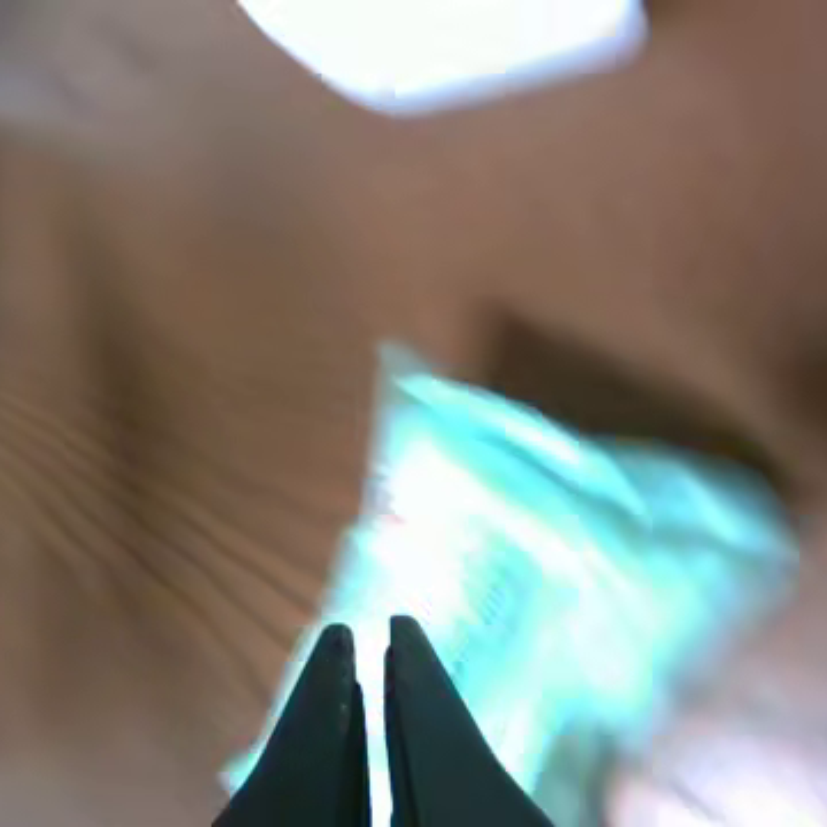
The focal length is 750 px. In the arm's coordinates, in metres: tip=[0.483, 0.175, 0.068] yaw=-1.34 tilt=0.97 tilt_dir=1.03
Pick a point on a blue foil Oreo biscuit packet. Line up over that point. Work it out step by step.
Blue foil Oreo biscuit packet: pixel (580, 554)
Where the gripper would land: (626, 640)
Gap right in the image ~ -0.009 m
Gap up in the image ~ 0.017 m
Image right, in the arm's axes = (cos(yaw), sin(yaw)) = (cos(-1.34), sin(-1.34)) = (0.229, -0.973)
Image up, in the arm's axes = (-sin(yaw), cos(yaw)) = (0.973, 0.229)
Move = gap right * image right + gap up * image up = -0.009 * (0.229, -0.973) + 0.017 * (0.973, 0.229) = (0.014, 0.013) m
New position = tip + move = (0.483, 0.175) + (0.014, 0.013) = (0.497, 0.188) m
Distance to move = sqrt(0.014**2 + 0.013**2) = 0.019 m
Already lined up (within 0.02 m)? 0.019 < 0.02, so yes
